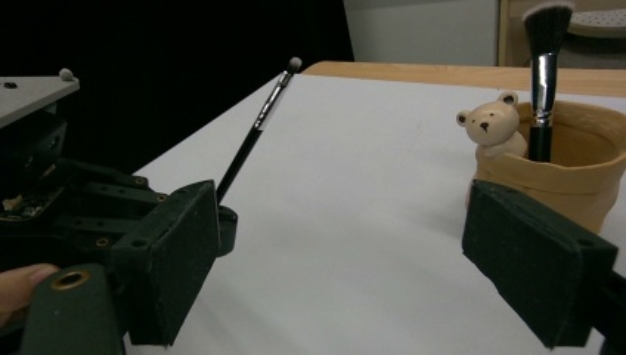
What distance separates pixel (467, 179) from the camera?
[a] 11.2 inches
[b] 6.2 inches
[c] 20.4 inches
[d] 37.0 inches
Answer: a
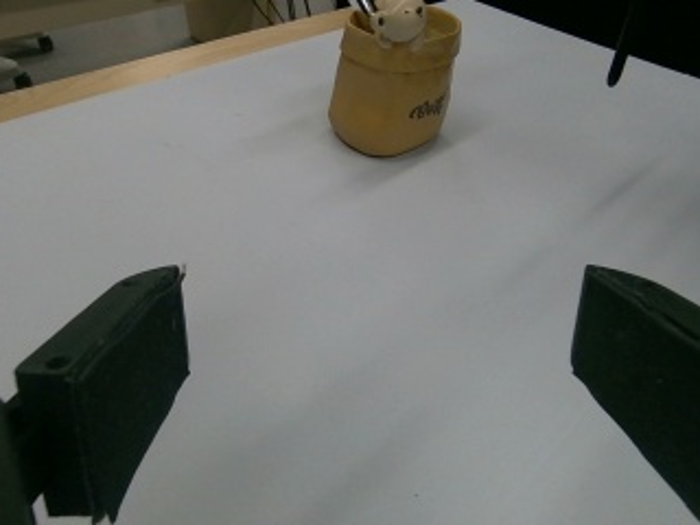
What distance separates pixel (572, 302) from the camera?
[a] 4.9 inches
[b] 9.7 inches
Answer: b
